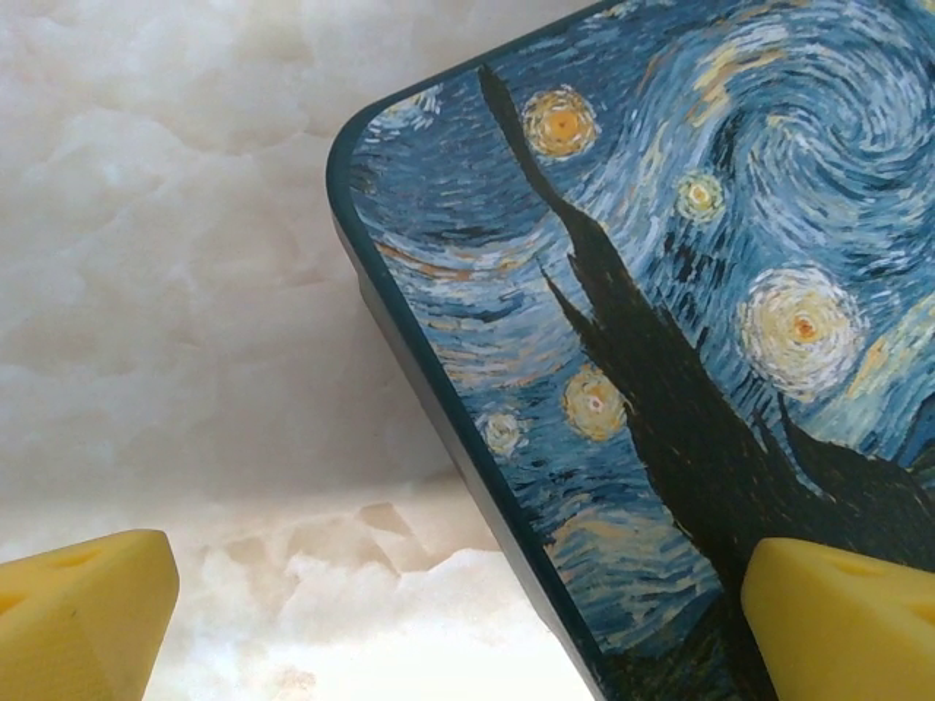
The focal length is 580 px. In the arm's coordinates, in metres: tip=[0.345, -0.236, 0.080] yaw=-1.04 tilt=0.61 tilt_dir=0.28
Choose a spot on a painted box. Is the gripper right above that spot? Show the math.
Painted box: pixel (637, 234)
Where the gripper would land: (420, 511)
Offset right in the picture ~ 0.028 m
Offset up in the picture ~ 0.055 m
Picture right, in the arm's axes = (cos(yaw), sin(yaw)) = (cos(-1.04), sin(-1.04)) = (0.506, -0.862)
Picture up, in the arm's axes = (-sin(yaw), cos(yaw)) = (0.862, 0.506)
Move = offset right * picture right + offset up * picture up = 0.028 * (0.506, -0.862) + 0.055 * (0.862, 0.506) = (0.062, 0.004) m
New position = tip + move = (0.345, -0.236) + (0.062, 0.004) = (0.407, -0.232) m
Length of the move = sqrt(0.062**2 + 0.004**2) = 0.062 m
Lined up (within 0.02 m)? 0.062 >= 0.02, so no
